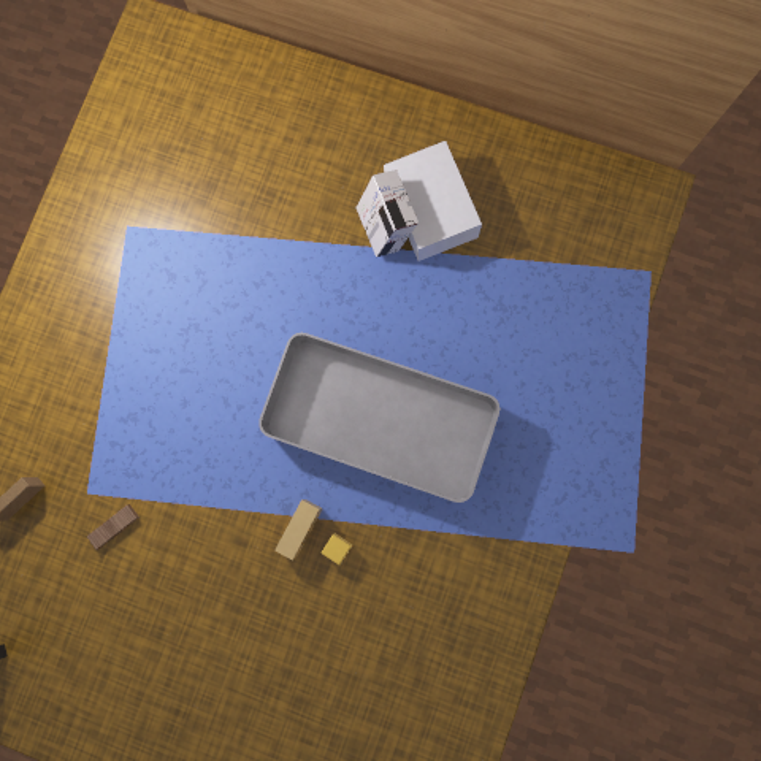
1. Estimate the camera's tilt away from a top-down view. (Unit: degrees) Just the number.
8
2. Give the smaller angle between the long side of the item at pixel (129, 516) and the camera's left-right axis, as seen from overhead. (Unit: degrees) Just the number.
38
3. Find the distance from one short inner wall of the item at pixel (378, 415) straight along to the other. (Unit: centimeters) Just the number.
25
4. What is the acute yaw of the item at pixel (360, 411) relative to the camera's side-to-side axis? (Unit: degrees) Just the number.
19
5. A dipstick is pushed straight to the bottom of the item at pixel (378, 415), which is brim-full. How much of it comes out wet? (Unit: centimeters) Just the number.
5
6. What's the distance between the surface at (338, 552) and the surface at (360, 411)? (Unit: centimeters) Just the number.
17
